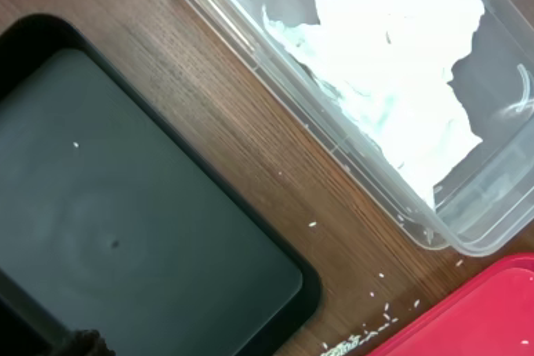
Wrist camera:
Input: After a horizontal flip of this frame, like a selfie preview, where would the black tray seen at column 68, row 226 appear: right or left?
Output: right
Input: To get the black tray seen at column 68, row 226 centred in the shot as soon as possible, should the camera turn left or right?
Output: left
